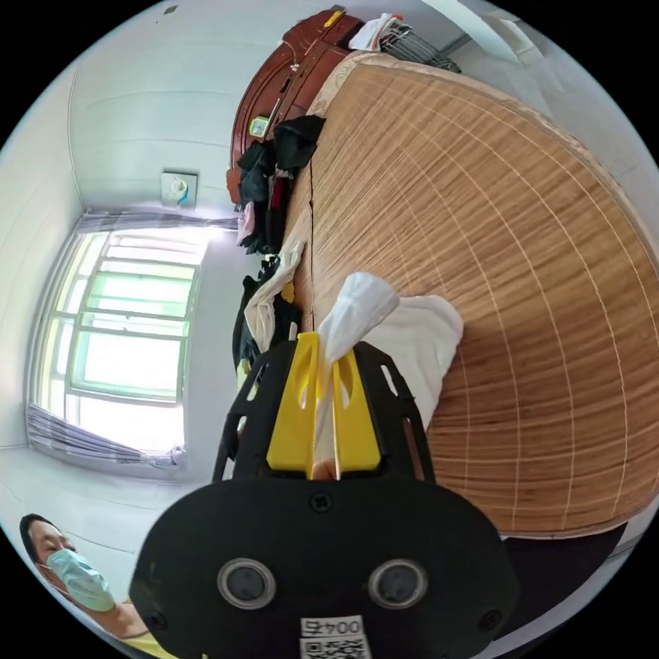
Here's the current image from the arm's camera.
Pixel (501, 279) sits 22.7 cm from the camera.
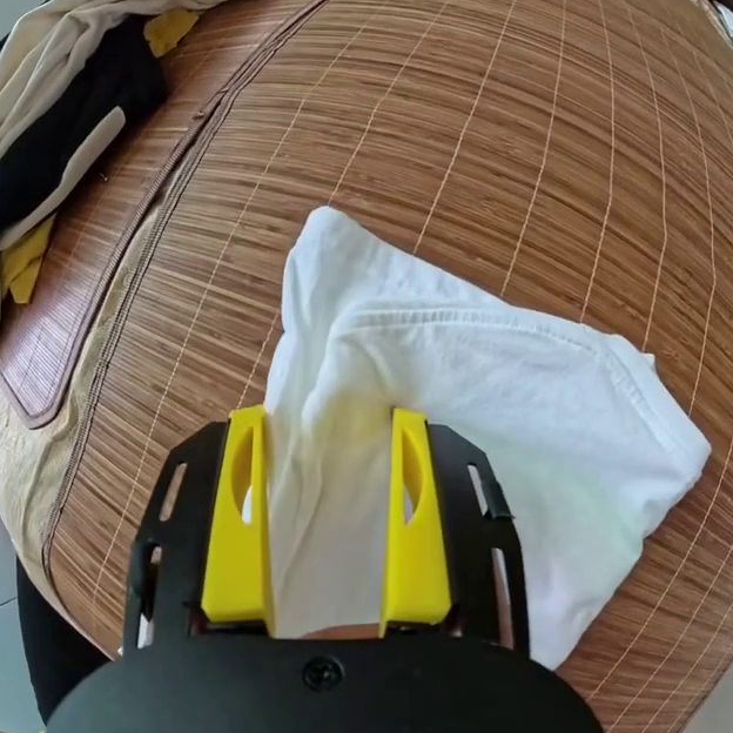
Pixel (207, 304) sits 22.8 cm from the camera.
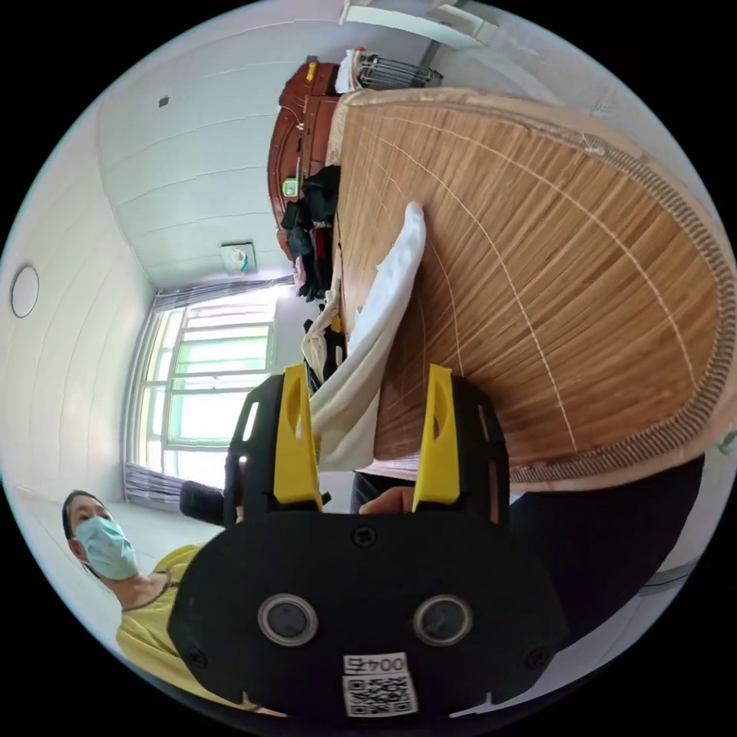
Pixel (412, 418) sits 26.8 cm from the camera.
